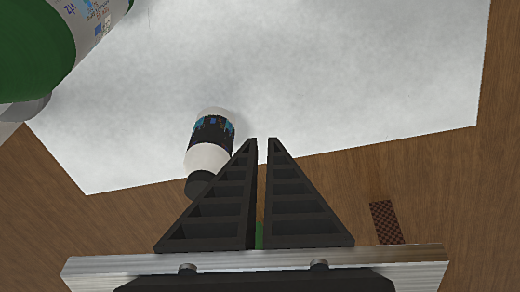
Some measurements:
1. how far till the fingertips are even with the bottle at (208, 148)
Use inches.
5.4 in
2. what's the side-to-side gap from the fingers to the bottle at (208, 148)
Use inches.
2.3 in to the left
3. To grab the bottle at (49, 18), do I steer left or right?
left
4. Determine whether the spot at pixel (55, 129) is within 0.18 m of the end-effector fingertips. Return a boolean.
false
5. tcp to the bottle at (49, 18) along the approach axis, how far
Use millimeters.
82 mm
